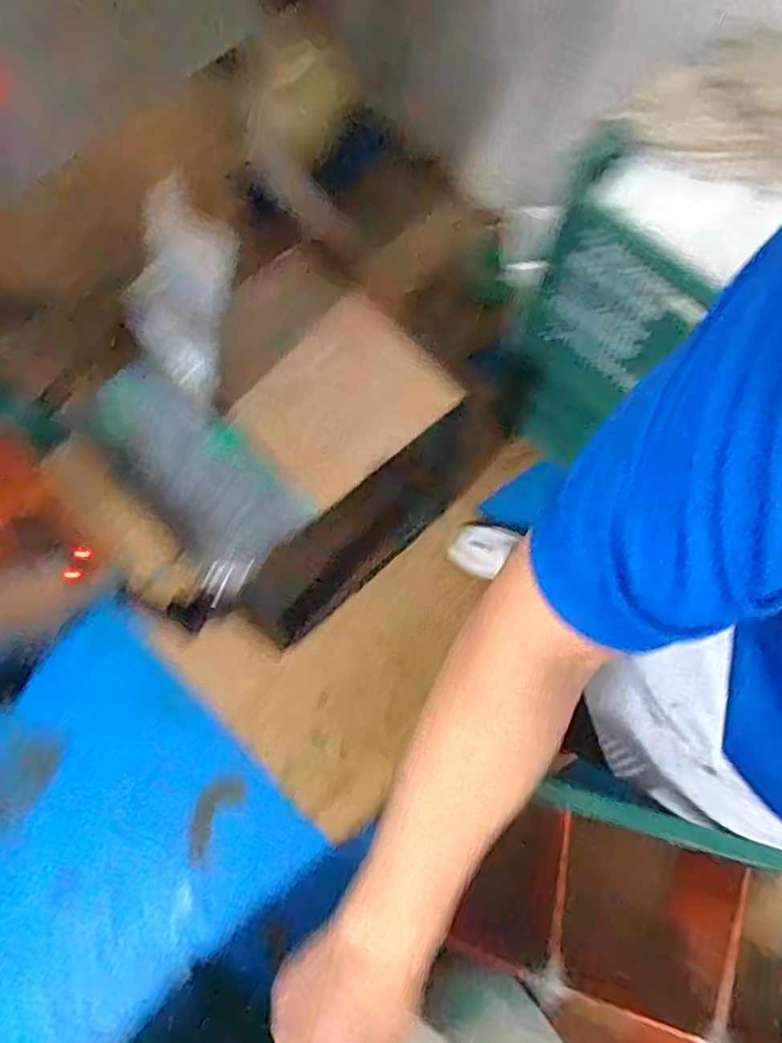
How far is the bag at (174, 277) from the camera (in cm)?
63.2
